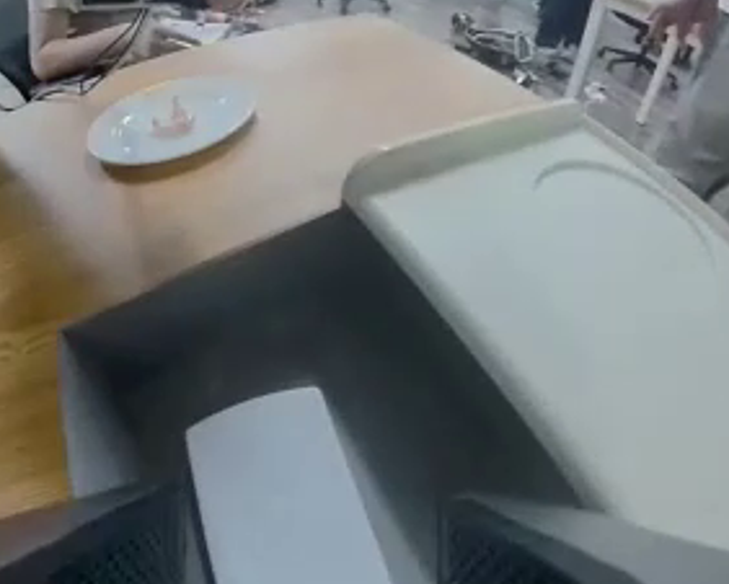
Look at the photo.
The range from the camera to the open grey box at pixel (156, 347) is 15.3 cm.
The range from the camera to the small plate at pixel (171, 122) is 29.9 cm.
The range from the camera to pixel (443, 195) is 15.0 cm.
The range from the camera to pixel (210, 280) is 14.3 cm.
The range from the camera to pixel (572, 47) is 244.9 cm.
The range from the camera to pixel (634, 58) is 267.6 cm.
